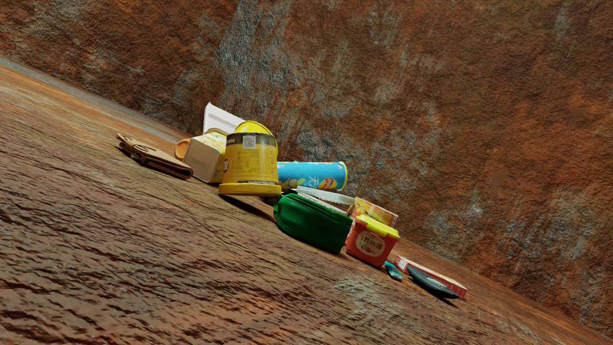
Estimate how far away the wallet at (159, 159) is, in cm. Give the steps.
Opposite edges: (119, 143), (193, 173)
Real span ~ 14.8 cm
Apparent span = sqrt((193 - 119)**2 + (173 - 143)**2) = 80 px
Focal length ~ 440 px
Distance from the camera = focal length * real span / apparent span = 440 * 14.8 / 80 = 81.4 cm
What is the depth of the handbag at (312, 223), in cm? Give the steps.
Opposite edges: (273, 205), (346, 237)
Real span ~ 14.3 cm
Apparent span = sqrt((346 - 273)**2 + (237 - 205)**2) = 80 px
Distance from the camera = focal length * real span / apparent span = 440 * 14.3 / 80 = 78.7 cm
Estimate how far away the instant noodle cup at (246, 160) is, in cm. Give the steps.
Opposite edges: (250, 132), (250, 195)
Real span ~ 12.1 cm
Apparent span = 195 - 132 = 63 px
Distance from the camera = focal length * real span / apparent span = 440 * 12.1 / 63 = 84.5 cm
